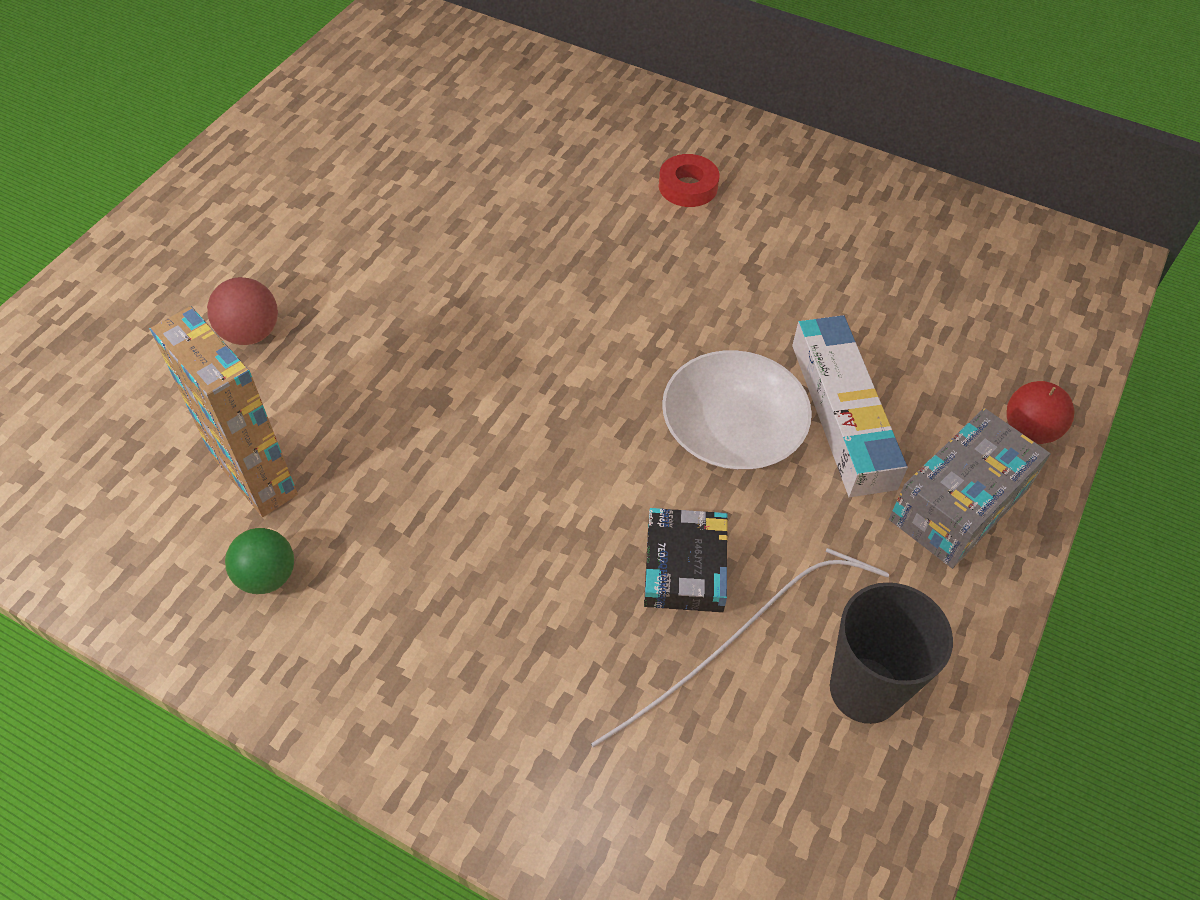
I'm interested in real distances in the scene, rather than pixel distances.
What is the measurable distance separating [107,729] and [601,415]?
95.6 cm

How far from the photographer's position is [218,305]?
3.481 feet

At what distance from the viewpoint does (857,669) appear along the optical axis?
81.0 cm

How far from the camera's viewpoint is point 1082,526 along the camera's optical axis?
1773 mm

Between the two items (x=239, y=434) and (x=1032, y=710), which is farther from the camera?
(x=1032, y=710)

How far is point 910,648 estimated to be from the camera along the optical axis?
876mm

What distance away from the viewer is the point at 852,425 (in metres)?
1.02

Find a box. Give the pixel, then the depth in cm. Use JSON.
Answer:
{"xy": [686, 560], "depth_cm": 94.3}

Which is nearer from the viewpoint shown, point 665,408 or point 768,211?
point 665,408

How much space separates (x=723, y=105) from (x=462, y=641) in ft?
2.51

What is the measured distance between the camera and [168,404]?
1066 millimetres

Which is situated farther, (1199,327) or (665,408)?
(1199,327)

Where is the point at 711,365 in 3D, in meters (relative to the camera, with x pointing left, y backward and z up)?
(-0.110, -1.077, 0.083)

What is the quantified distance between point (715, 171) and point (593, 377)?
319 millimetres

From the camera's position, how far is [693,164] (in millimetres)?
1250

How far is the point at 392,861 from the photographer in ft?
4.78

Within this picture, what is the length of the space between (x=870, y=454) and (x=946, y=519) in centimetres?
9.5

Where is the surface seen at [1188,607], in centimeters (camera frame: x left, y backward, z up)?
(-91.2, -169.2, -24.4)
